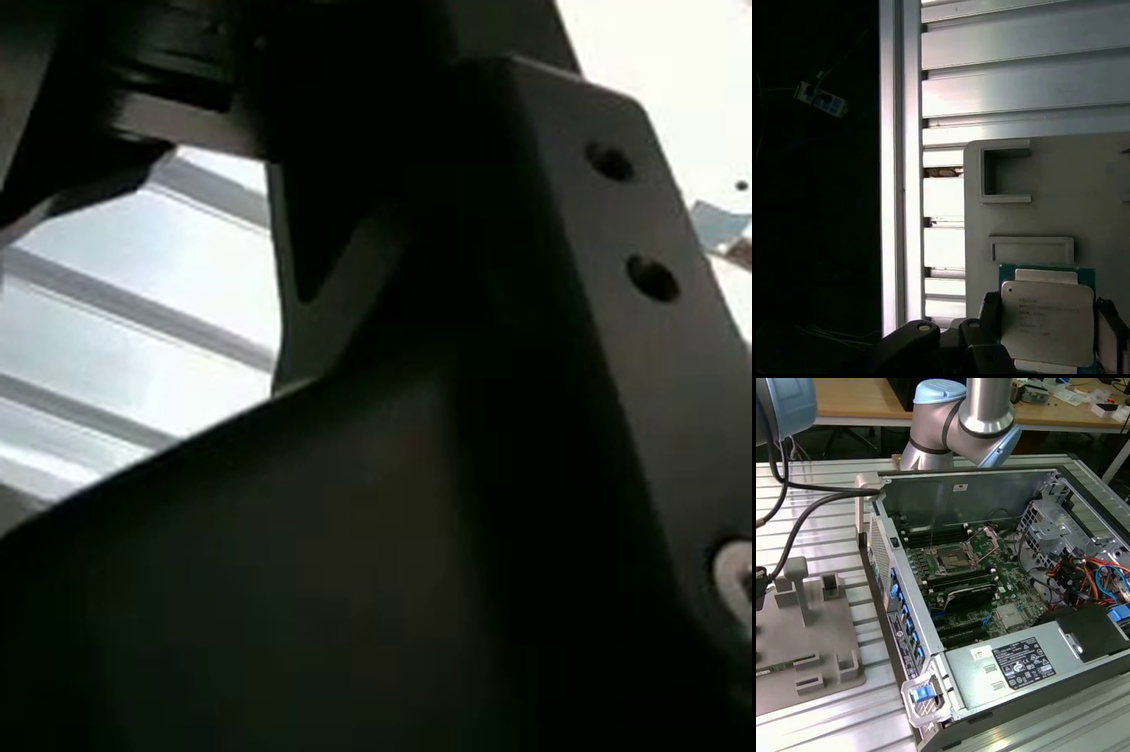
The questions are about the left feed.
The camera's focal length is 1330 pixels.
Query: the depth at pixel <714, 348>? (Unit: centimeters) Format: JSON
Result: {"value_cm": 8.0}
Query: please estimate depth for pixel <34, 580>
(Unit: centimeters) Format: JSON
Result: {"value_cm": 6.6}
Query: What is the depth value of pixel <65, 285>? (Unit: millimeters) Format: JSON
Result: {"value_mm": 297}
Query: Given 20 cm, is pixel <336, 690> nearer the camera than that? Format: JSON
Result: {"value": true}
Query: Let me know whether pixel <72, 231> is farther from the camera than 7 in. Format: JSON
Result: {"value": true}
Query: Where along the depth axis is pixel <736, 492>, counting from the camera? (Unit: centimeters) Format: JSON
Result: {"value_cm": 7.1}
